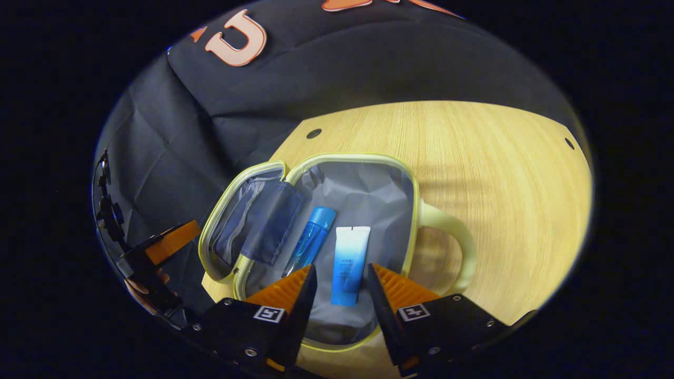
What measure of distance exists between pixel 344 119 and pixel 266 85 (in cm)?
30.9

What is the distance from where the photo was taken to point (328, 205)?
0.951ft

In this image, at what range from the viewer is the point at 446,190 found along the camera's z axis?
0.226 meters

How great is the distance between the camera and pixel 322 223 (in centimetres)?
24.7

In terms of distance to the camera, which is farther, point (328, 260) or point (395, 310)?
point (328, 260)

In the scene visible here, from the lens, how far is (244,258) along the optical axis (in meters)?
0.199

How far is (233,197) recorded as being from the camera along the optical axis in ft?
1.167

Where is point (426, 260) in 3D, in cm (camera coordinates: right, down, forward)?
(11.1, 9.6, 18.1)

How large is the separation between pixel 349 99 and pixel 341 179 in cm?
34.1

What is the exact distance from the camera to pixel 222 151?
0.667m

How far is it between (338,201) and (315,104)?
41.4 cm

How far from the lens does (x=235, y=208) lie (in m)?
0.355

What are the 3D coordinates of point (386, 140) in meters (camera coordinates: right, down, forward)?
(0.105, -0.137, 0.349)

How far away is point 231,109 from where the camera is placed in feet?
1.723

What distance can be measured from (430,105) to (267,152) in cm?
66.2

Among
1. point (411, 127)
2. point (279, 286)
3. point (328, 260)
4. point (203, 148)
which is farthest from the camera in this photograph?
point (203, 148)

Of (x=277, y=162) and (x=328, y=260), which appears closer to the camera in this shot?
(x=328, y=260)

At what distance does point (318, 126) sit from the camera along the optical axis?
0.519 metres

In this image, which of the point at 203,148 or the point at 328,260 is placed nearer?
the point at 328,260

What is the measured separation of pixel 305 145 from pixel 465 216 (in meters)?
0.449

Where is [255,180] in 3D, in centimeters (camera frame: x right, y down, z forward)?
(-20.0, -3.8, 36.8)

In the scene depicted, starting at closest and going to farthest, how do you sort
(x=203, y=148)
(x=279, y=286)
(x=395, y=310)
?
(x=395, y=310) → (x=279, y=286) → (x=203, y=148)

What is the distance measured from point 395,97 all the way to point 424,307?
51.7 cm
